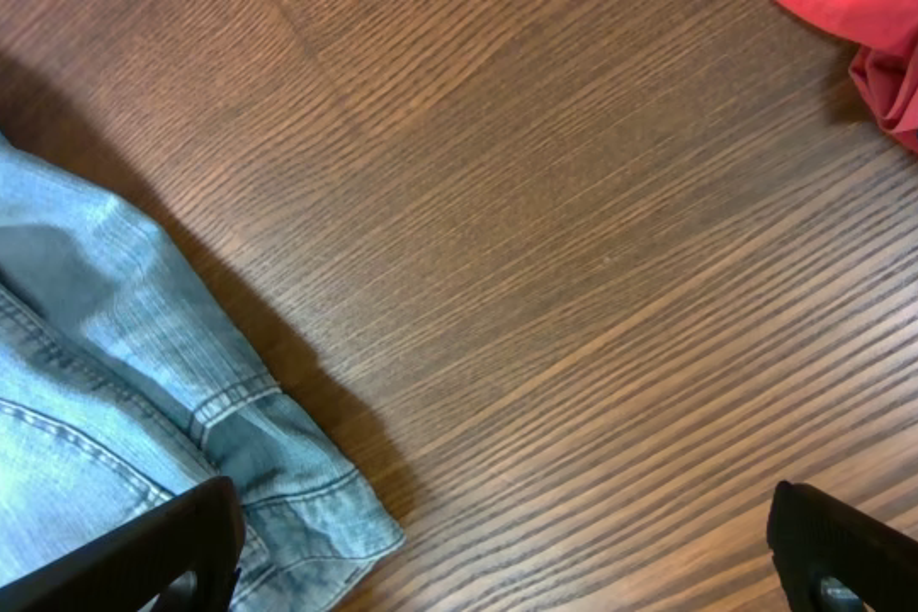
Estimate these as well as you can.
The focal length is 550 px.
* **the denim located at 135,405 left-right offset from the fingertips:** Left by 16.4 cm
* **the denim located at 135,405 along-axis distance ahead of gripper:** 12.1 cm
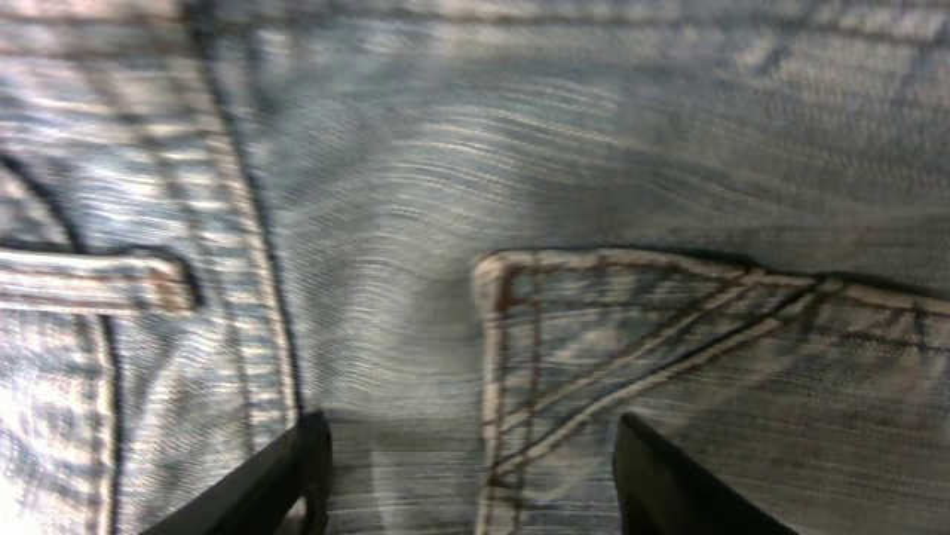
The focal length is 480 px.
* **the denim located at 299,150 left-right offset from the fingertips:** Left by 3.2 cm
* **the denim located at 299,150 along-axis distance ahead of gripper:** 2.0 cm
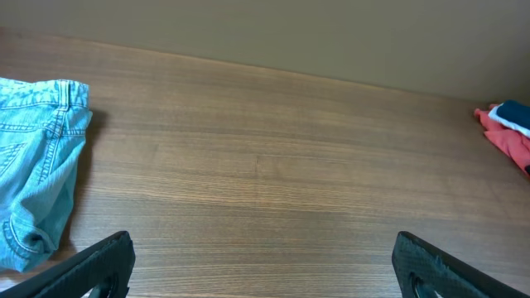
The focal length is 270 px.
* **the denim located at 45,112 left-right offset from the fingertips:** Left by 30.3 cm
* **the denim located at 45,112 along-axis distance ahead of gripper:** 27.8 cm
